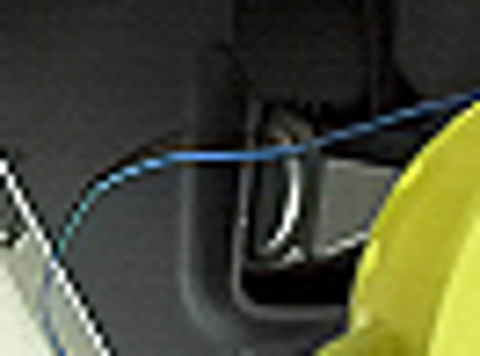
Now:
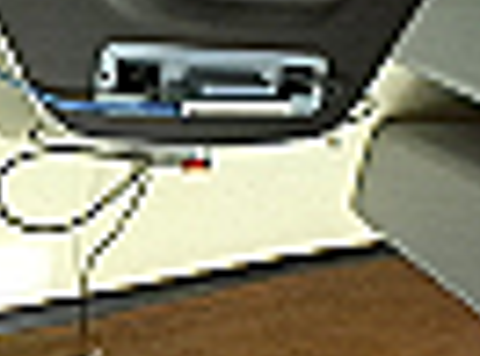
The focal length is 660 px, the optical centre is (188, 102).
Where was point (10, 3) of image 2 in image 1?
[129, 353]
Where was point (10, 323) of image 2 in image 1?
out of view
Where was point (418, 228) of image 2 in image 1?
out of view
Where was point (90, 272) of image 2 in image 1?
out of view
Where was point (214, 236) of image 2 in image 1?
out of view
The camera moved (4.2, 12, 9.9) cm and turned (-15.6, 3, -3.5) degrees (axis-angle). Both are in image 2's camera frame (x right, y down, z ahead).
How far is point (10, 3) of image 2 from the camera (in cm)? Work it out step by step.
Match in image 1: (129, 353)
Lens distortion: small
Corrected for the turn = (129, 353) rotated by (15.6, -3, 3.5) degrees = (89, 159)
Parallax in y = 159 - 3 = 156 px
Pixels from centre = 159 - 102 = 57 px
Depth = (focal length * move down - pixels from centre * move ahead) / parallax = (660 * 12 - 57 * 9.9) / 156 = (7920 - 564.3) / 156 = 7355.7 / 156 = 47.2 cm
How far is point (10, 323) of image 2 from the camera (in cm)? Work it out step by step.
Match in image 1: out of view, so can't triangulate
Depth ~ 97.7 cm
